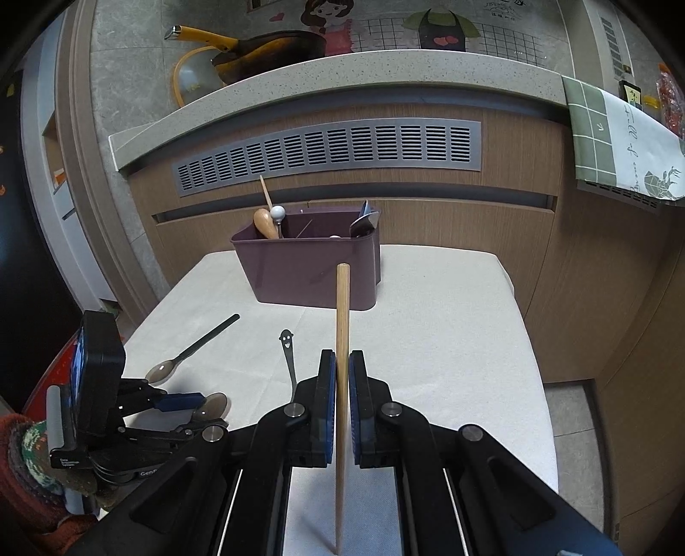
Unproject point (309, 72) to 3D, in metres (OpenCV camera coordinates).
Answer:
(-0.046, -0.309, 0.277)

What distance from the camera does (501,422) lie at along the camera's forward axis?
184 mm

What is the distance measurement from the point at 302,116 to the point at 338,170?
110 mm

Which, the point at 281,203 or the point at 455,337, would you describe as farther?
the point at 281,203

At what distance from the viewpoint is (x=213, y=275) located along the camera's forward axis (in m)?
0.458

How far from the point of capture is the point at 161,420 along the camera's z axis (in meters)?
0.220

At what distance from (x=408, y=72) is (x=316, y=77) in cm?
12.8

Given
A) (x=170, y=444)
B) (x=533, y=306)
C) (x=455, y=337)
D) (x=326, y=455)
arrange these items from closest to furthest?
(x=326, y=455) < (x=170, y=444) < (x=455, y=337) < (x=533, y=306)

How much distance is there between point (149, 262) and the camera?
590mm

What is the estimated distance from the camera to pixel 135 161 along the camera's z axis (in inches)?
17.21

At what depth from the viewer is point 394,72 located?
257 mm

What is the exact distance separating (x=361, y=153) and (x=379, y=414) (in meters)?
0.379

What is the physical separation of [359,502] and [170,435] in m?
0.156

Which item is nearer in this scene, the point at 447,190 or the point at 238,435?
the point at 238,435

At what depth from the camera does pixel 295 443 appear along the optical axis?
67mm

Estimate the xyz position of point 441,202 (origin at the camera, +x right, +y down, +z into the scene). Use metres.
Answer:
(0.157, -0.138, 0.380)

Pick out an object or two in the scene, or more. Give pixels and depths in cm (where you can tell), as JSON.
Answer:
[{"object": "grey slatted vent", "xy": [325, 150], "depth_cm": 37.1}, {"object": "green-and-white checked towel", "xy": [617, 140]}]

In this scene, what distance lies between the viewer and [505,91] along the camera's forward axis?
232 mm
